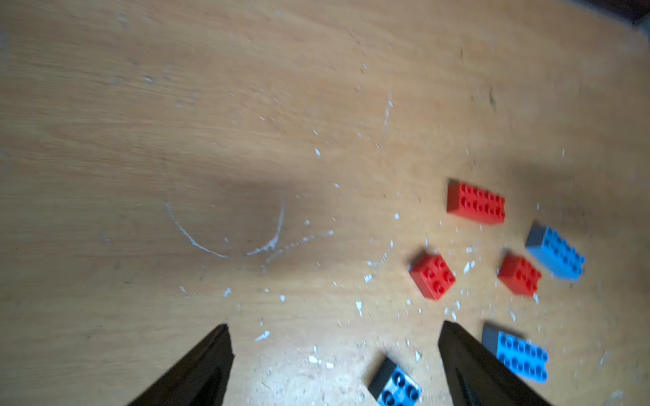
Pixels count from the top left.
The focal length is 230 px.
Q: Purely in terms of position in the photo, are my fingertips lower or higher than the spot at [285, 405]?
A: higher
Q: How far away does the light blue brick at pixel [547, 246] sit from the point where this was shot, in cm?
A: 26.7
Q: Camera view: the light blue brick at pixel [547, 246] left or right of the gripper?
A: right
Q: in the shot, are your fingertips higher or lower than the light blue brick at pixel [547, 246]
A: lower
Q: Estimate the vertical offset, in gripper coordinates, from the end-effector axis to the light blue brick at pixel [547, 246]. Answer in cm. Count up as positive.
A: -7.2
